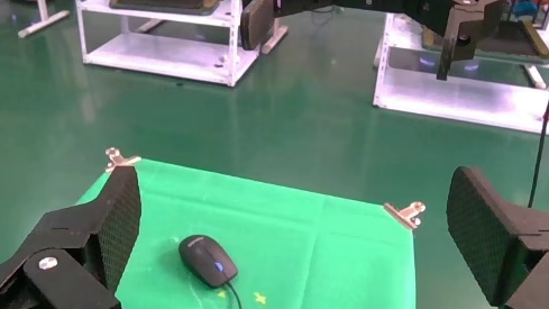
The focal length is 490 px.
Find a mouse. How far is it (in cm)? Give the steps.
Position in the image: (204, 257)
Edge pixels: (186, 238), (228, 280)
Span in pixels = √((228 − 186)² + (280 − 238)²) = 59 px
Real span ≈ 9.2 cm
Depth = focal length × real span ÷ span in pixels = 490 × 9.2 ÷ 59 = 76.4 cm
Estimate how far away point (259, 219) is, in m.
0.835
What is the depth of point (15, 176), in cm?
196.3
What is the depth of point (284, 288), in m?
0.719
